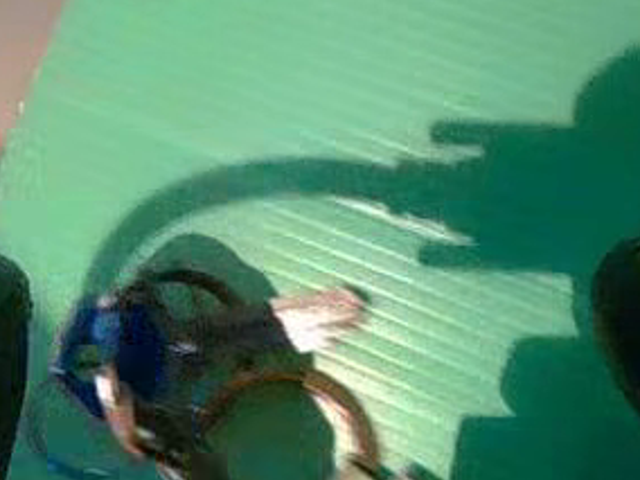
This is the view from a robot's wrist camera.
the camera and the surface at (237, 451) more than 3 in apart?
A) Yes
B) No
A
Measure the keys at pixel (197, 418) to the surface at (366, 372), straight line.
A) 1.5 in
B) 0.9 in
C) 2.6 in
B
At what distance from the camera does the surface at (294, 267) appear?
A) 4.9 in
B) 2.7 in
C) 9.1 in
A
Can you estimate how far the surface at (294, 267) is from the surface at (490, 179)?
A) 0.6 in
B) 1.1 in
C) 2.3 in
B
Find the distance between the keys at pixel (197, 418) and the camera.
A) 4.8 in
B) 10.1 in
A
